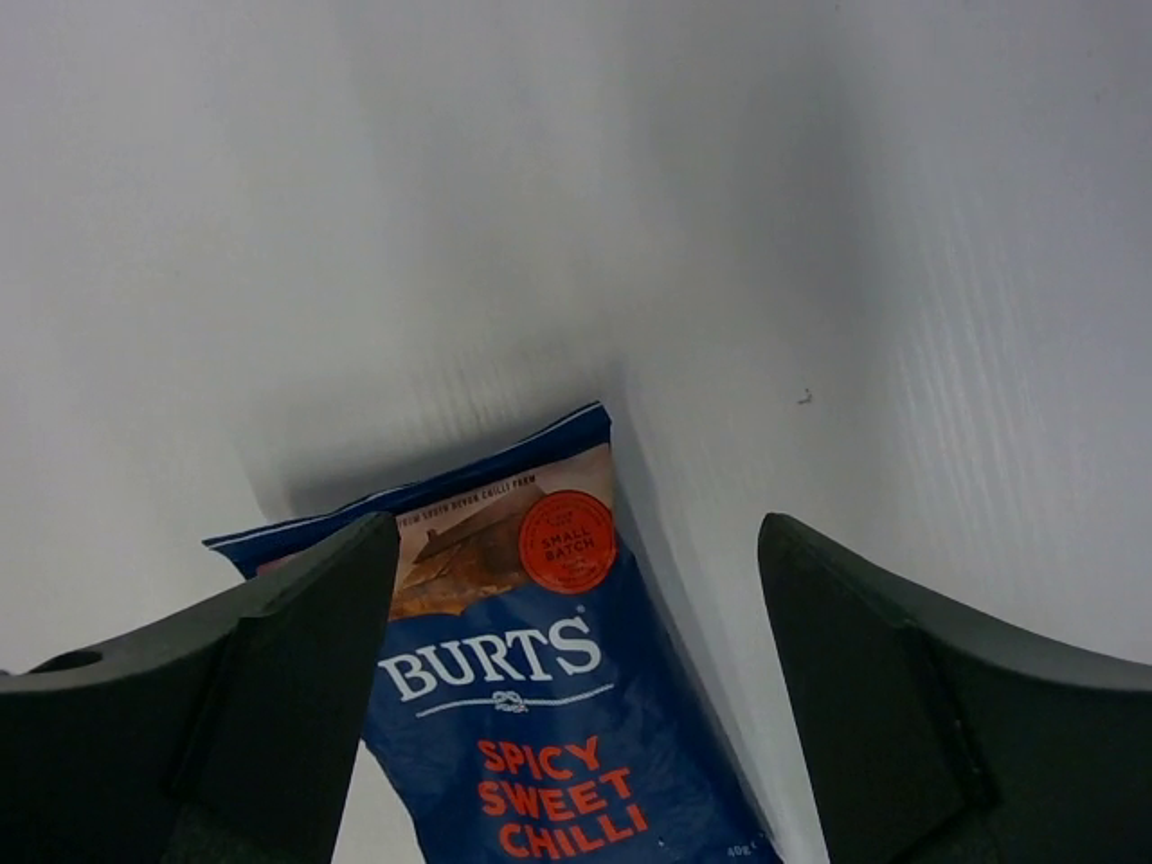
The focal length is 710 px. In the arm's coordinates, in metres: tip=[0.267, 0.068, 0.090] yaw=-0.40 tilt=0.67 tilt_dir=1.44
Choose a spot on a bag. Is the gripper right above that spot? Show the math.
Bag: at (537, 729)
Spot straight below the gripper: (629, 445)
Error right in the image ≈ -0.025 m
Error up in the image ≈ -0.089 m
Image right, in the arm's axes = (cos(yaw), sin(yaw)) = (cos(-0.40), sin(-0.40)) = (0.921, -0.389)
Image up, in the arm's axes = (-sin(yaw), cos(yaw)) = (0.389, 0.921)
Move = error right × image right + error up × image up = -0.025 × (0.921, -0.389) + (-0.089) × (0.389, 0.921) = (-0.058, -0.072) m
Goal = tip + move = (0.267, 0.068) + (-0.058, -0.072) = (0.209, -0.004) m
Length of the move = √((-0.058)² + (-0.072)²) = 0.092 m
Lined up (within 0.02 m)? 0.092 ≥ 0.02, so no
